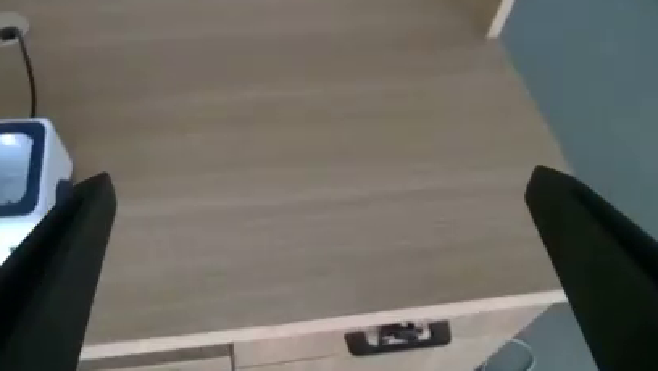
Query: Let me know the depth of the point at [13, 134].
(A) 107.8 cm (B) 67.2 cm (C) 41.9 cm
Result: C
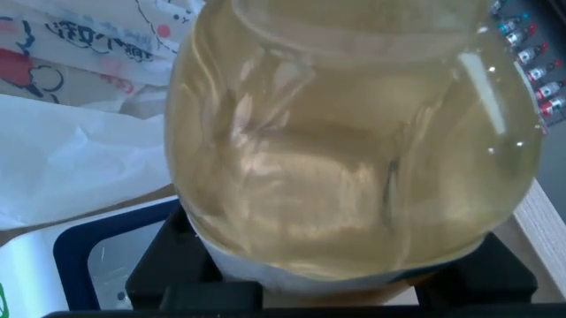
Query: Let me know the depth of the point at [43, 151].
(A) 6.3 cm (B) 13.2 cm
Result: B
